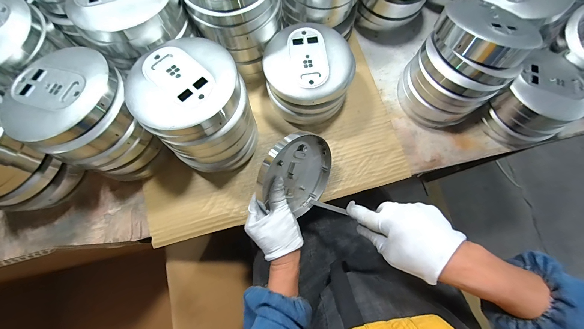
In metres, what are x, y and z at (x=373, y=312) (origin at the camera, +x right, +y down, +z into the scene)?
(0.114, 0.206, 0.342)

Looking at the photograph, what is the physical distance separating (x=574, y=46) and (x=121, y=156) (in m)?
0.731

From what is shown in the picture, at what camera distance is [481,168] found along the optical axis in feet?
3.618

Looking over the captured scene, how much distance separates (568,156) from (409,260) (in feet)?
4.400

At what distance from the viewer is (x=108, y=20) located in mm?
300

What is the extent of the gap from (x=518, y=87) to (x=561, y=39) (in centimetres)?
13.8

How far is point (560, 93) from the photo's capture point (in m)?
0.380

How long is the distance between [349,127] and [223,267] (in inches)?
15.95

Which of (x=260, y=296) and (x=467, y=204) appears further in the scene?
(x=467, y=204)

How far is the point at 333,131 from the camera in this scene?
1.456 feet

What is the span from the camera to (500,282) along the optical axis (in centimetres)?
24.5

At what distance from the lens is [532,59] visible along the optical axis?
15.45 inches

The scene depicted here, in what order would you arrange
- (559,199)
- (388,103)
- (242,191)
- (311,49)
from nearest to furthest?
(311,49), (242,191), (388,103), (559,199)

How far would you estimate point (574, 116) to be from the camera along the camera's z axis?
1.240 feet

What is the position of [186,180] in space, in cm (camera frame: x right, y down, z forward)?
(-17.8, 2.6, 41.5)

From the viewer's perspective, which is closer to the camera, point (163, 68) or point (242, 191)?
point (163, 68)

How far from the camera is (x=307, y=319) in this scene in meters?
0.320

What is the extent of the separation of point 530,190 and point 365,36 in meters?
1.182

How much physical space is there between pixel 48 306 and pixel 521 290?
113.9 cm

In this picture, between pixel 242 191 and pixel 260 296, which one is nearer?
pixel 260 296

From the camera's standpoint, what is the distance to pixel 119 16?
0.304 metres

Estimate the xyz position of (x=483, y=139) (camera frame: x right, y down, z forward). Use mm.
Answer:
(343, -46, 441)

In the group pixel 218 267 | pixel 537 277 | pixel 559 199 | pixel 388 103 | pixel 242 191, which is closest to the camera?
pixel 537 277
